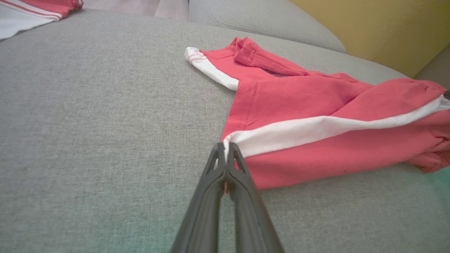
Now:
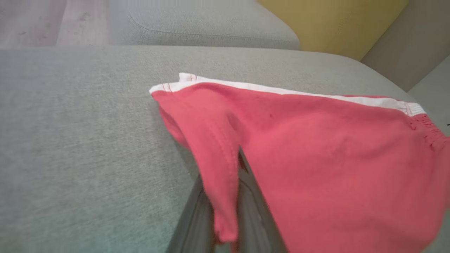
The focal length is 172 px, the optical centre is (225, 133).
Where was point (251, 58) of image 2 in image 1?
[296, 43]
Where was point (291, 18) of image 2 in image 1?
[343, 32]
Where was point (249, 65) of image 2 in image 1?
[293, 46]
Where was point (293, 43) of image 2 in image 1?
[339, 51]
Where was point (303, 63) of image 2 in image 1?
[338, 55]
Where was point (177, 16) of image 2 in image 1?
[245, 17]
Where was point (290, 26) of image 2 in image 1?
[341, 40]
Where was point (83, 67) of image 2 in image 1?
[193, 26]
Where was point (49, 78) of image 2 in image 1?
[177, 26]
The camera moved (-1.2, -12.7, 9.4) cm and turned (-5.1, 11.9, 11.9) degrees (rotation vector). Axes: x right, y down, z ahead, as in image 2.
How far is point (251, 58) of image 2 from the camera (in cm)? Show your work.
Same point in image 1: (296, 43)
Lens distortion: small
Corrected for the turn = (296, 43) rotated by (5.1, -11.9, -11.9) degrees = (239, 19)
Parallax in y = 19 − 58 = -39 px
Pixels from centre = 19 − 133 = -114 px
Depth = (focal length × move down − pixels from centre × move ahead) / parallax = (172 × (-12.7) − (-114) × 9.4) / (-39) = (-2184.4 − (-1071.6)) / (-39) = -1112.8 / (-39) = 28.5 cm
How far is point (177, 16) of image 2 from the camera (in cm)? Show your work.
Same point in image 1: (245, 17)
Lens distortion: small
Corrected for the turn = (245, 17) rotated by (5.1, -11.9, -11.9) degrees = (181, -6)
Parallax in y = -6 − 16 = -22 px
Pixels from centre = -6 − 133 = -139 px
Depth = (focal length × move down − pixels from centre × move ahead) / parallax = (172 × (-12.7) − (-139) × 9.4) / (-22) = (-2184.4 − (-1306.6)) / (-22) = -877.8 / (-22) = 39.9 cm
